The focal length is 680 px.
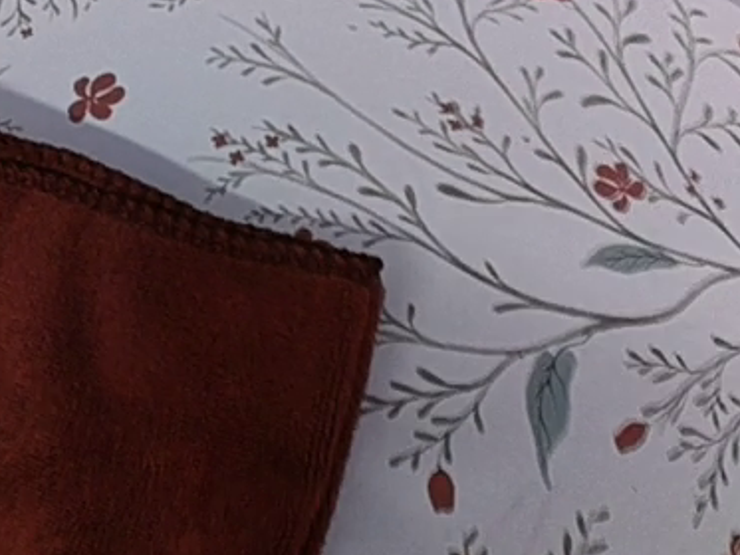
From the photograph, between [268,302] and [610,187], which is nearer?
[268,302]

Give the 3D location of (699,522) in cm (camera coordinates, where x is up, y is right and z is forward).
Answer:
(-6.1, 8.5, 15.1)

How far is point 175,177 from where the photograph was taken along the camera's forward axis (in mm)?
165

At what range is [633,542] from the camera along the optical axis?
0.15 meters

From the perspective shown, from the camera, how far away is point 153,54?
177 mm

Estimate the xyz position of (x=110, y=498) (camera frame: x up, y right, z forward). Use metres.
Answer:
(-0.046, -0.053, 0.126)

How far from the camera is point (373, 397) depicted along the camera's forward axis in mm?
153

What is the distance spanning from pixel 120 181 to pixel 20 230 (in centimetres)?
2.6

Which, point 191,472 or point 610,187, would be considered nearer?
point 191,472

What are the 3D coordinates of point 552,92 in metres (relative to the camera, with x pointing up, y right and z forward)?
(0.053, 0.054, 0.188)

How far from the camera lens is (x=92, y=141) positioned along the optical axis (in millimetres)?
165

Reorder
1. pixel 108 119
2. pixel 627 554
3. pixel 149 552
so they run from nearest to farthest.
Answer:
pixel 149 552
pixel 627 554
pixel 108 119

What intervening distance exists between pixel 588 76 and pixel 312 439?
133 millimetres

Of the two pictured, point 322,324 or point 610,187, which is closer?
point 322,324

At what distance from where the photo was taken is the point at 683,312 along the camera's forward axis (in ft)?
0.56

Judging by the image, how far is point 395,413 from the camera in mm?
152

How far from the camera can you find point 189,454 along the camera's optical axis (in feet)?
0.44

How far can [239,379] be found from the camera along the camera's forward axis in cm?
14.1

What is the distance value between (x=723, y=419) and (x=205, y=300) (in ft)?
0.44

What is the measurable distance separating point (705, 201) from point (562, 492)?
0.10 m

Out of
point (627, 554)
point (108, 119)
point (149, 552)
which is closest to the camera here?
point (149, 552)

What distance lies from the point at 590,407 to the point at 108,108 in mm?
147

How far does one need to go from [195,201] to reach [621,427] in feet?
0.39
